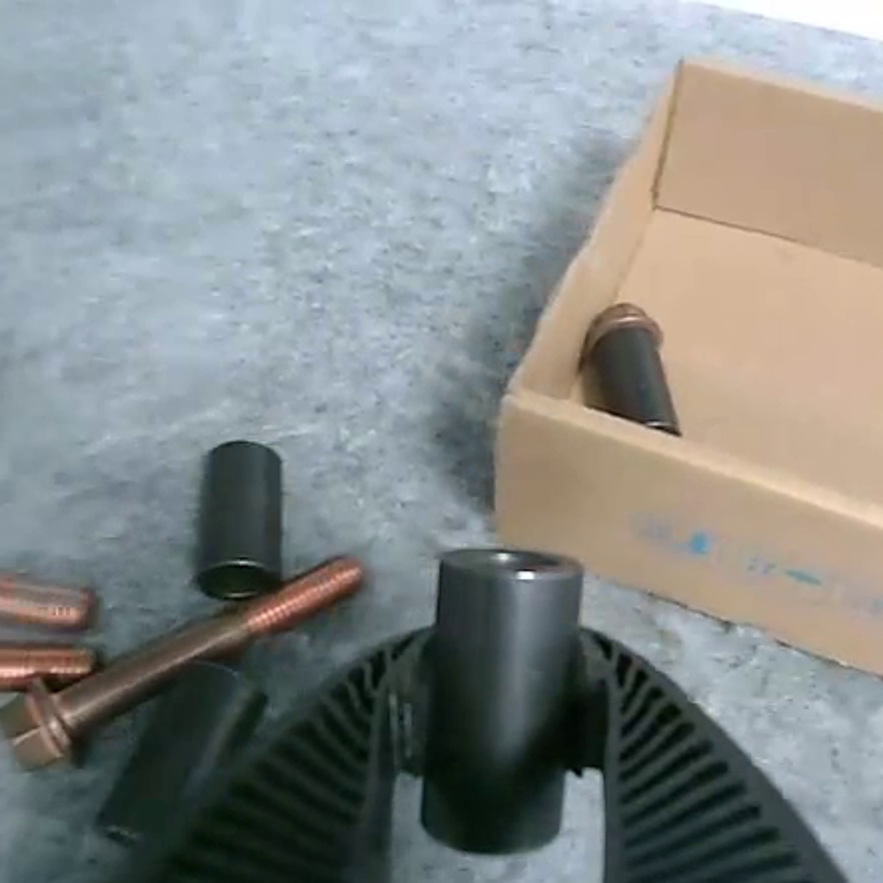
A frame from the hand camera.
distance from camera to the cardboard box @ x=808, y=578, in m? A rough figure will do. Tell me briefly.
0.18 metres, roughly.

how far away is the loose sleeve @ x=238, y=522 from the camera in this shot
[m] A rough figure will do. Tell me briefly.
Roughly 0.19 metres.

Of the upright dark sleeve @ x=502, y=680 and the bolt @ x=176, y=656, which has the smaller depth? Tell me briefly.
The upright dark sleeve is closer to the camera.

